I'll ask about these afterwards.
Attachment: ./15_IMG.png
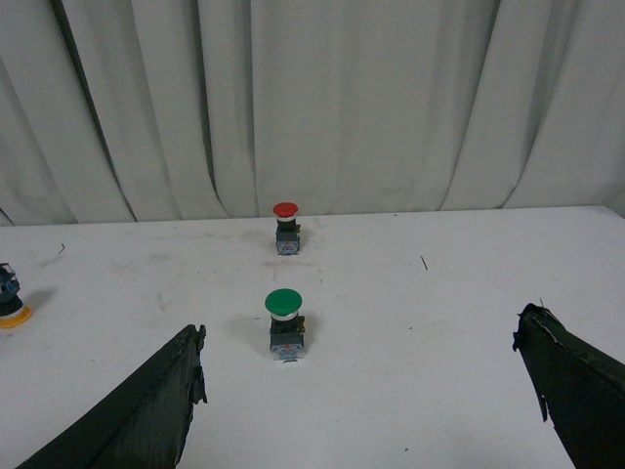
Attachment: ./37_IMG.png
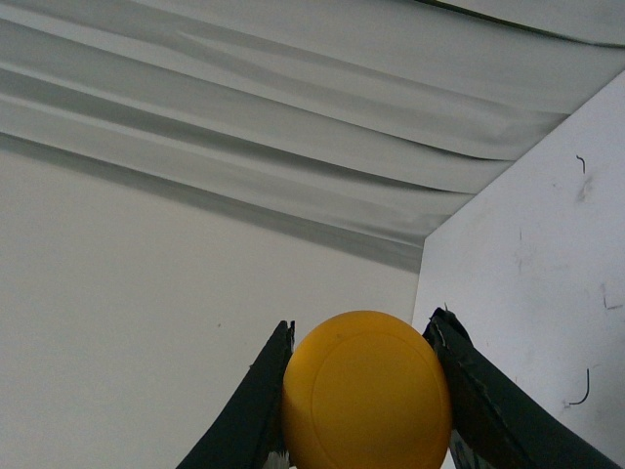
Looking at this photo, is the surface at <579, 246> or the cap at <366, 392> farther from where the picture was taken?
surface at <579, 246>
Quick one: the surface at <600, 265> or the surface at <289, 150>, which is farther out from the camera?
surface at <289, 150>
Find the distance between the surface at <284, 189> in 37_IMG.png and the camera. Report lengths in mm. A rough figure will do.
816
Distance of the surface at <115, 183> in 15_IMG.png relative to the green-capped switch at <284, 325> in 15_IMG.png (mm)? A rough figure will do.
451
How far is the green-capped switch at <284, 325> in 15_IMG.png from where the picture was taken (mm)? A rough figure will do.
398
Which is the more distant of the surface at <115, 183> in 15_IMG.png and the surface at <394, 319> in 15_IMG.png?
surface at <115, 183> in 15_IMG.png
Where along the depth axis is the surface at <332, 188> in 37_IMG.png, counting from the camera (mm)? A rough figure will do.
779
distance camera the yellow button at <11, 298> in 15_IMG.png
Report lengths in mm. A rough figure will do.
479
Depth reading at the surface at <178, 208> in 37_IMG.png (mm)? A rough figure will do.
898
